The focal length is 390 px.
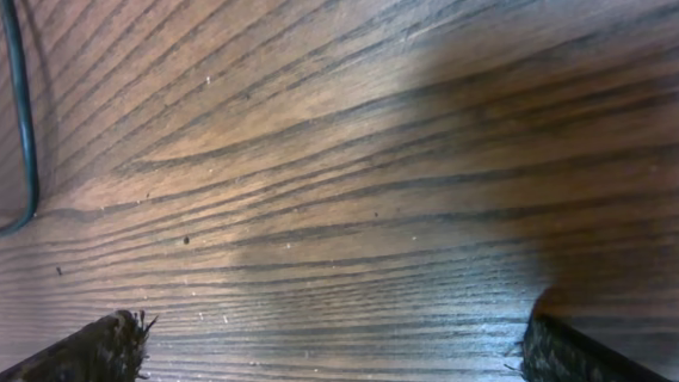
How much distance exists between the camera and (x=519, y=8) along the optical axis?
0.257ft

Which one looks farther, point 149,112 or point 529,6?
point 149,112

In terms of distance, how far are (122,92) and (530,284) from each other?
14.1 cm

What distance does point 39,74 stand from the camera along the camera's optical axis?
0.152m

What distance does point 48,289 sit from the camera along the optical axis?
0.204 m

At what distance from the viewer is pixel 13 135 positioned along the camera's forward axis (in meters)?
0.173

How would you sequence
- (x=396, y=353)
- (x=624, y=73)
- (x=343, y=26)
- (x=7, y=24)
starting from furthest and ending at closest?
(x=7, y=24)
(x=396, y=353)
(x=343, y=26)
(x=624, y=73)

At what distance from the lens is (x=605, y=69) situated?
0.075m

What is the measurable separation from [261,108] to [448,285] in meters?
0.072

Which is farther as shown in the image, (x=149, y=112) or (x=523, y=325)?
(x=149, y=112)

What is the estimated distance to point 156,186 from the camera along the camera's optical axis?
141 millimetres

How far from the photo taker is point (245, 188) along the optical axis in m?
0.124

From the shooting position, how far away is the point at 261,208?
123 millimetres

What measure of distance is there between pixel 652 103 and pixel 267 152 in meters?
0.092

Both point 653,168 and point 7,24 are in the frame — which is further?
point 7,24

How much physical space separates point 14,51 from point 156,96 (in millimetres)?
77

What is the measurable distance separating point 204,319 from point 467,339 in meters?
0.101

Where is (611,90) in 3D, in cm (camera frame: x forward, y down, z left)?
(7.6, -2.0, -5.4)

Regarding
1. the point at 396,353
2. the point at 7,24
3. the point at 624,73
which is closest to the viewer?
the point at 624,73

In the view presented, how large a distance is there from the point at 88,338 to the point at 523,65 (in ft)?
0.340

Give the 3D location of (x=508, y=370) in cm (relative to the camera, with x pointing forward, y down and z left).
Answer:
(10.3, 4.8, -4.6)

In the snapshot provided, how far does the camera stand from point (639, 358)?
8.9cm

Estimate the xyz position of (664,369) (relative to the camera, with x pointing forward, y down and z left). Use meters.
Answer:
(0.087, 0.040, -0.073)
